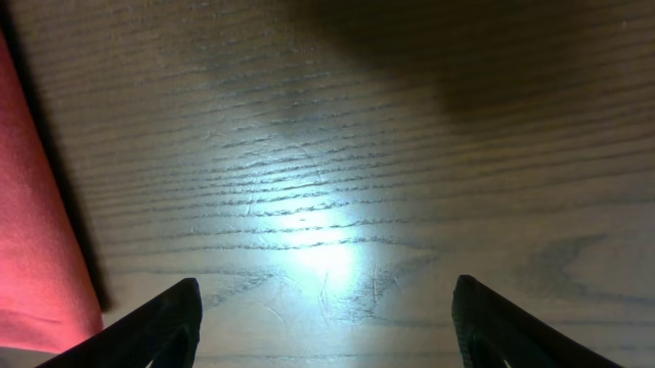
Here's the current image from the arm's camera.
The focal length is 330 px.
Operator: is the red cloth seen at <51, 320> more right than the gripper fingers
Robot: No.
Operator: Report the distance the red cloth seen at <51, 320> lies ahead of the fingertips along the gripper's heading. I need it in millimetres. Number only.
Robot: 63
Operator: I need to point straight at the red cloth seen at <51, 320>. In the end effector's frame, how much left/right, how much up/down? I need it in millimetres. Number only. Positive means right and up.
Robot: (-154, -77)
